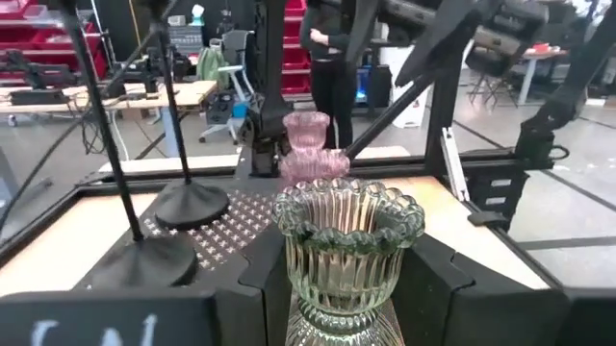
where's the black candle stick holder at pixel (155,260) from the tool tip, lateral vertical and depth
Report lengths in mm.
left by 118 mm / down by 73 mm / forward by 85 mm
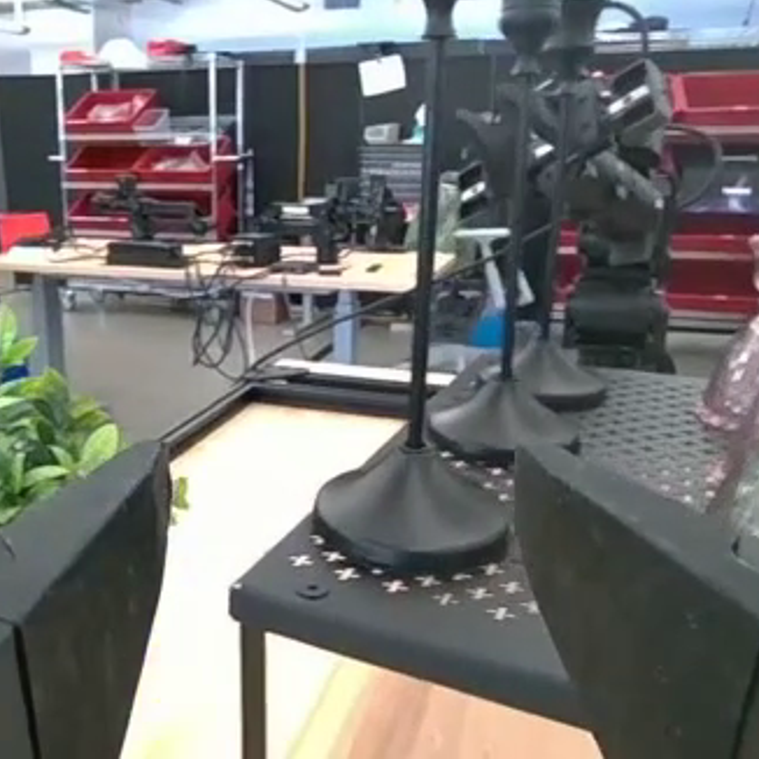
where's the black candle holder at pixel (408,518) from the tool tip, lateral vertical and depth
Report lengths in mm.
right by 31 mm / down by 79 mm / forward by 113 mm
